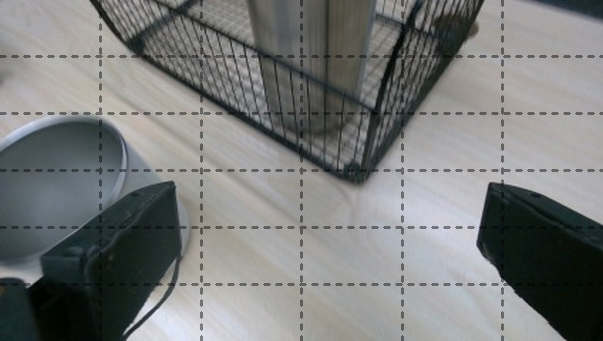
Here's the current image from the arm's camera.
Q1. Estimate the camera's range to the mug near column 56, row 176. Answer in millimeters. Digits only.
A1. 199

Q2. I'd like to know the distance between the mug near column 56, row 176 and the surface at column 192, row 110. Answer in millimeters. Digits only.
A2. 138

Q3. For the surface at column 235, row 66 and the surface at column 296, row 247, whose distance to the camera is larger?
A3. surface at column 235, row 66

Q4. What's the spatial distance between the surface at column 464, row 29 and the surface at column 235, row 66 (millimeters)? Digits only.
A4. 234

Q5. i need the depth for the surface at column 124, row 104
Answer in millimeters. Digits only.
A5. 321

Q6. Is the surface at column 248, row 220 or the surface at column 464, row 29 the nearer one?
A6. surface at column 248, row 220

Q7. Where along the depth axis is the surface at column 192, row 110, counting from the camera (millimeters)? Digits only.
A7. 310

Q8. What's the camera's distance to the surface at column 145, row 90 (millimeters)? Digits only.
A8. 329

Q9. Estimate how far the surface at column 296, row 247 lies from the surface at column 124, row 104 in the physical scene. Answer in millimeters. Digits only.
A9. 237

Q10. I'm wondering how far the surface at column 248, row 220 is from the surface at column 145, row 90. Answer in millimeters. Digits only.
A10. 194

